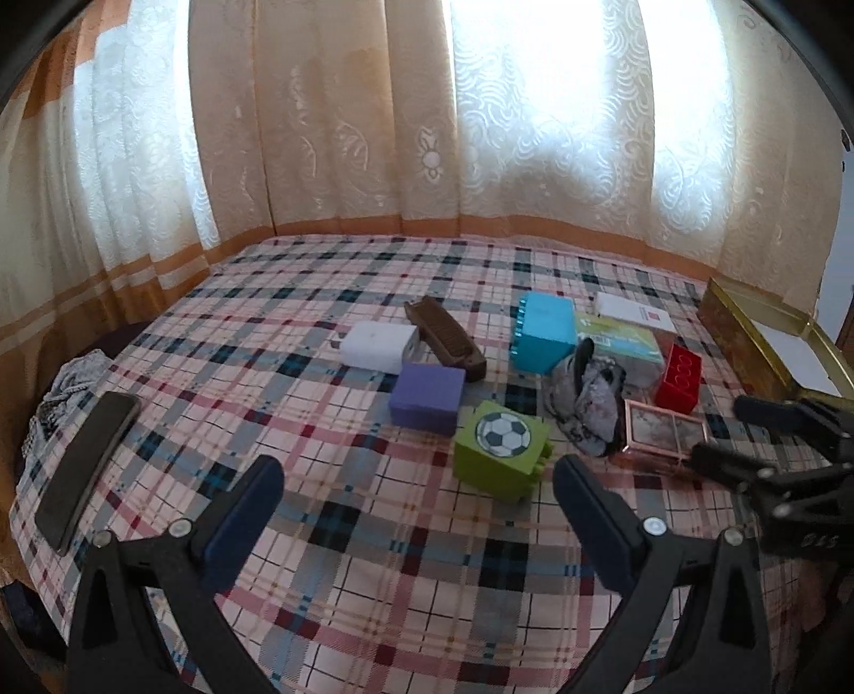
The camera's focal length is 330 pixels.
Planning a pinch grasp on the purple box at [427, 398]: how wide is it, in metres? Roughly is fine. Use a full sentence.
The width of the purple box at [427, 398] is 0.04 m.

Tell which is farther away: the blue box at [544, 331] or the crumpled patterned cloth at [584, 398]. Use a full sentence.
Between the crumpled patterned cloth at [584, 398] and the blue box at [544, 331], the one that lies farther from the camera is the blue box.

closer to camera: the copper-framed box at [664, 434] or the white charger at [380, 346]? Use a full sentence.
Of the copper-framed box at [664, 434] and the white charger at [380, 346], the camera is closer to the copper-framed box.

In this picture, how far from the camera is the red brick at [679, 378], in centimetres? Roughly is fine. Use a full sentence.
The distance between the lens and the red brick at [679, 378] is 18 cm.

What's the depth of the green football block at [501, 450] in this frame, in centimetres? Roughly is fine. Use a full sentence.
From the lens, the green football block at [501, 450] is about 14 cm away.

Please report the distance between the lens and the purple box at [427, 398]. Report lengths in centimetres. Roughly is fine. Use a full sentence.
The distance between the lens and the purple box at [427, 398] is 18 cm.

